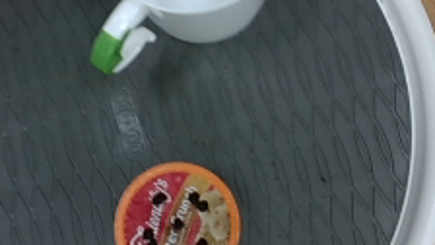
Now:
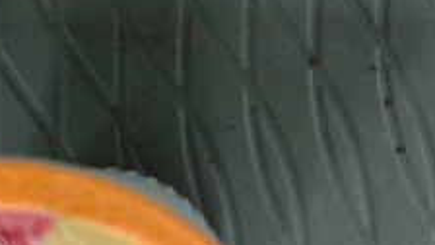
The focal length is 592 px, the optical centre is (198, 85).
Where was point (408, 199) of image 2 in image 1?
[280, 194]
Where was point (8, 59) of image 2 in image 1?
[158, 148]
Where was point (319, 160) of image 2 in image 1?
[253, 181]
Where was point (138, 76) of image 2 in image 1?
[198, 154]
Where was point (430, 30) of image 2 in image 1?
[285, 142]
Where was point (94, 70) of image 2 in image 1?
[184, 152]
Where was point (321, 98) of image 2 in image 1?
[253, 162]
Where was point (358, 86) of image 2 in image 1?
[264, 159]
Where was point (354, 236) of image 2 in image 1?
[263, 205]
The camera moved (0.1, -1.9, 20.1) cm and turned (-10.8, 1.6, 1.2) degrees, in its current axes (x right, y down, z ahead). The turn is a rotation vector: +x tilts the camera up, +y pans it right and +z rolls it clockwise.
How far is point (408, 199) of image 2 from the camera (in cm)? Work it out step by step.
In image 1: (280, 194)
Lens distortion: small
Corrected for the turn = (280, 194) rotated by (10.8, -1.6, -1.2) degrees = (263, 79)
Shift in x = 263 - 408 = -145 px
Pixels from centre = 263 - 198 = 65 px
Depth = (focal length · move right - pixels from centre · move ahead) / shift = (592 · 0.1 - 65 · 20.1) / (-145) = (59.2 - 1306.5) / (-145) = -1247.3 / (-145) = 8.6 cm
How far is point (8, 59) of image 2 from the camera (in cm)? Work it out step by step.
In image 1: (158, 148)
Lens distortion: small
Corrected for the turn = (158, 148) rotated by (10.8, -1.6, -1.2) degrees = (142, 37)
Shift in x = 142 - 8 = 134 px
Pixels from centre = 142 - 198 = -56 px
Depth = (focal length · move right - pixels from centre · move ahead) / shift = (592 · 0.1 - (-56) · 20.1) / 134 = (59.2 - (-1125.6)) / 134 = 1184.8 / 134 = 8.8 cm
